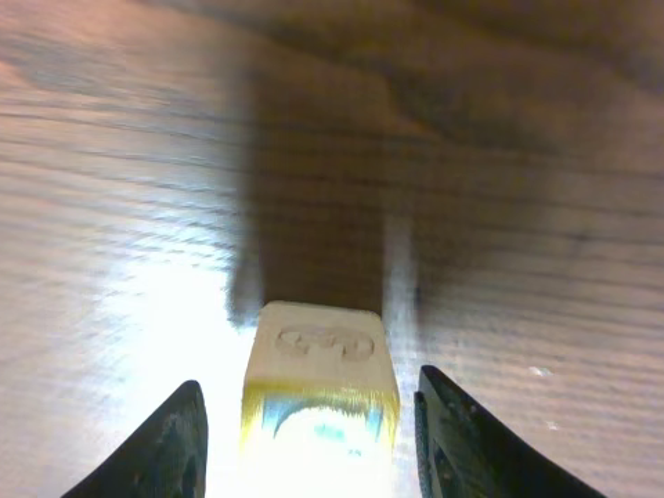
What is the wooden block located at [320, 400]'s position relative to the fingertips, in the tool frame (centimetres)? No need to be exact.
Right 0 cm, up 1 cm, back 1 cm
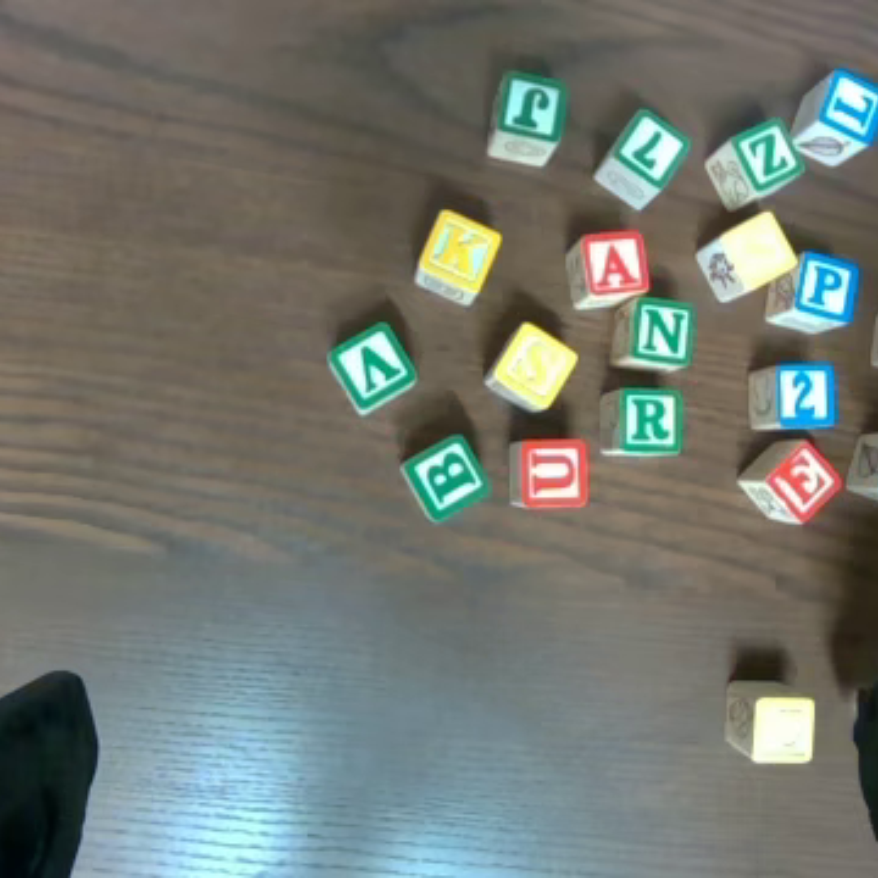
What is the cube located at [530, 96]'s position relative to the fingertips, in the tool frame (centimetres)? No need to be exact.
Right 3 cm, up 5 cm, forward 33 cm
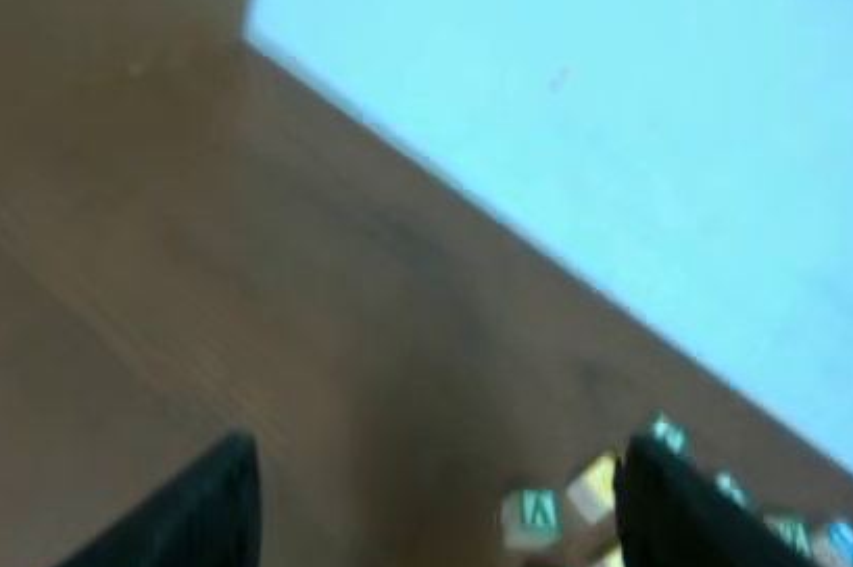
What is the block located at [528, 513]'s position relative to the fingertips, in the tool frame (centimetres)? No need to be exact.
Right 6 cm, down 31 cm, forward 26 cm
